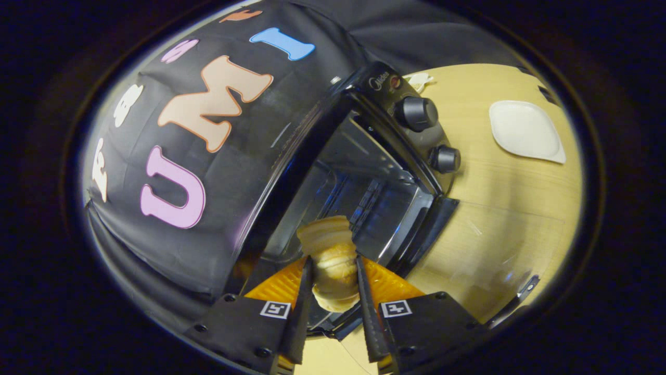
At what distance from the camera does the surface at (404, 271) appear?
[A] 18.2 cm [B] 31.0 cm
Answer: [A]
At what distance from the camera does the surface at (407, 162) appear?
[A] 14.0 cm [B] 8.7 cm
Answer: [A]
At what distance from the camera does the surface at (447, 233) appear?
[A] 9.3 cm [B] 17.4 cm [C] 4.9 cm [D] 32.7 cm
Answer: [B]
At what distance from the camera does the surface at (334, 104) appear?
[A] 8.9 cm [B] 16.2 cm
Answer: [A]
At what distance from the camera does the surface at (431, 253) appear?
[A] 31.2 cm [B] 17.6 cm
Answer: [B]
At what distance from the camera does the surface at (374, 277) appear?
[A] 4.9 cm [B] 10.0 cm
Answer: [B]
